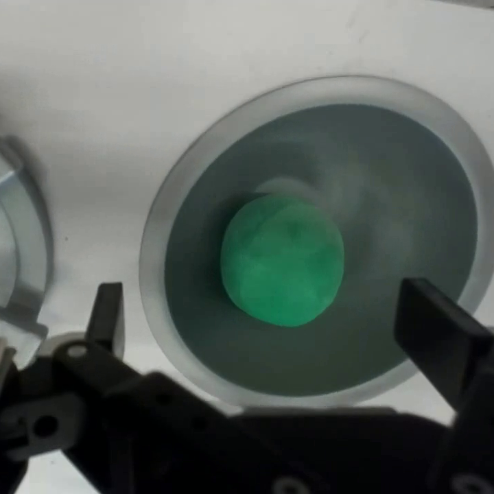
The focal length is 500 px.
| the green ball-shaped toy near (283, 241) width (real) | 5.3 cm |
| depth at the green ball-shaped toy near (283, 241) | 21.0 cm |
